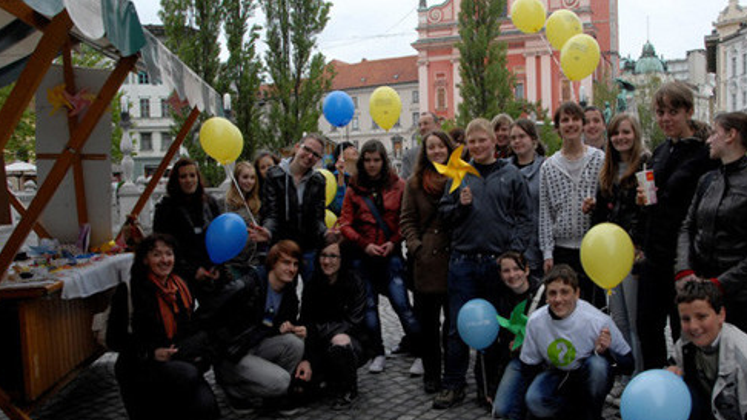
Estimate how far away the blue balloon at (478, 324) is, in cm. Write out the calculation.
Edge pixels: (478, 298), (478, 351)
Physical span: about 34.7 cm
Span in the image = 351 - 298 = 53 px
Focal length: about 700 px
Depth = focal length * physical span / span in the image = 700 * 34.7 / 53 = 458.3 cm
